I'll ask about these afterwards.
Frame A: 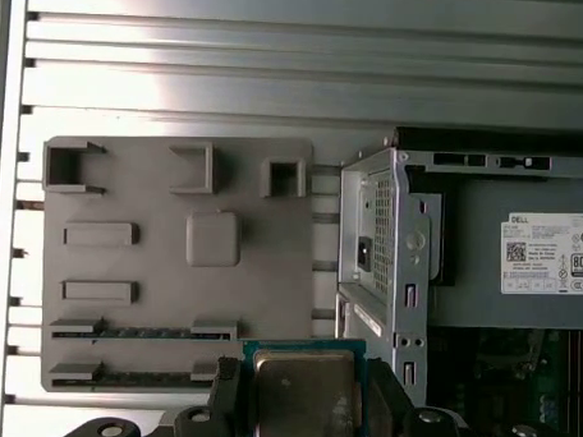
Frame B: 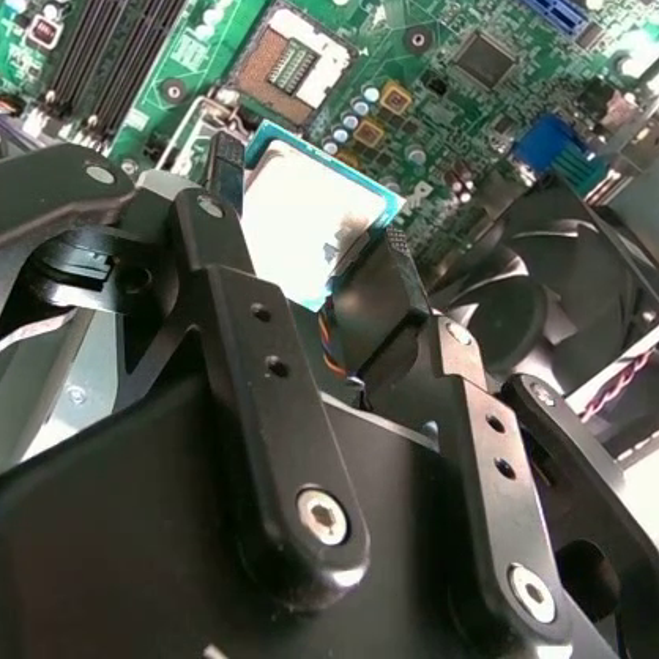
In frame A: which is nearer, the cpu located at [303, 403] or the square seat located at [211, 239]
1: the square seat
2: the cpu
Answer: 2
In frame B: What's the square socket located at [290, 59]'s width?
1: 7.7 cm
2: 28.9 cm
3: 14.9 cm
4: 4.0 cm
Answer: 4
